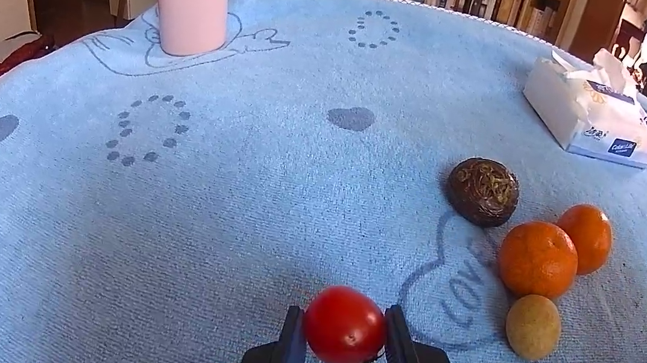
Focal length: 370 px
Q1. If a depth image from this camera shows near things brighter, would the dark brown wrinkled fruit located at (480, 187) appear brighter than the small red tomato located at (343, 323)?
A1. No.

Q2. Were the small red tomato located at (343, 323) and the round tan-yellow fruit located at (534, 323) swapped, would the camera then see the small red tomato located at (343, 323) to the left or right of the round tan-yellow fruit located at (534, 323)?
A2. Right.

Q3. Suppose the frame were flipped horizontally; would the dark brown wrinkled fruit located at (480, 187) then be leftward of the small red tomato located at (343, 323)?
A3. Yes.

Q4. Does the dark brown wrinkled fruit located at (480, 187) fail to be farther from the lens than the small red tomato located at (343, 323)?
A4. No.

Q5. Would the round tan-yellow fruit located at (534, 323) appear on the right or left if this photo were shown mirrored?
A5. Left.

